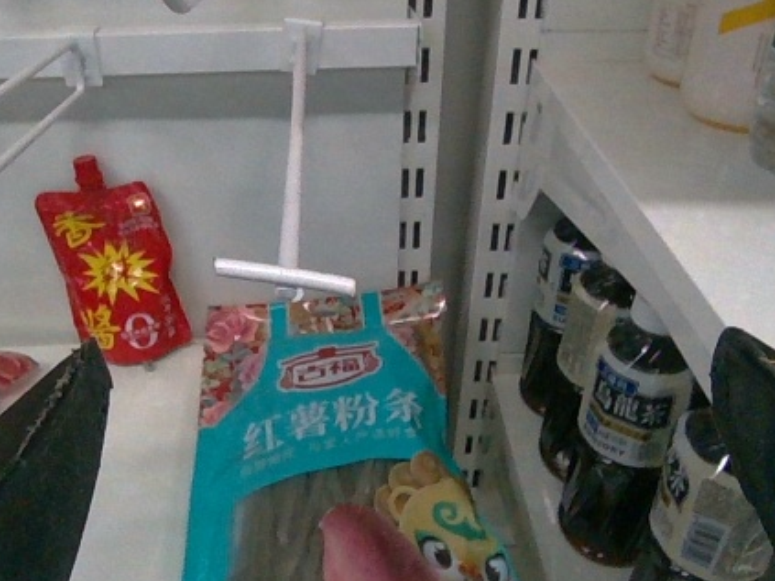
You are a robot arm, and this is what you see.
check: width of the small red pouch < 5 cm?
nope
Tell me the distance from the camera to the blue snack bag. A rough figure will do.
around 43 cm
